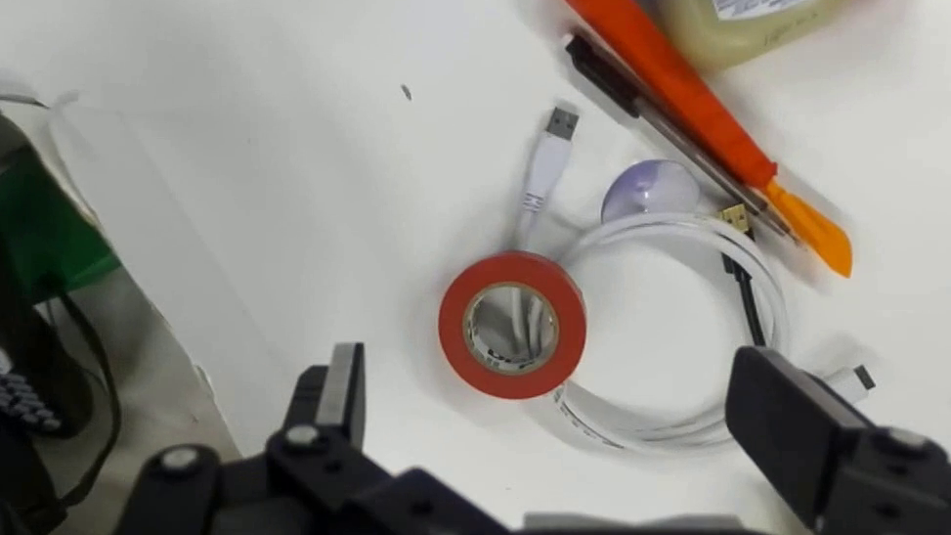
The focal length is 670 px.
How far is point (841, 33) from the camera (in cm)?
30.2
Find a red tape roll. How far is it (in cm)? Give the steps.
Position in the image: (511, 378)
Endpoints: (441, 344), (584, 309)
Apparent size = √((584 - 441)² + (344 - 309)²) = 147 px
Physical size ≈ 6.5 cm
Depth = focal length · physical size / apparent size = 670 · 6.5 / 147 = 29.6 cm
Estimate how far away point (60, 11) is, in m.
0.299
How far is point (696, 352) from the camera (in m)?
0.328
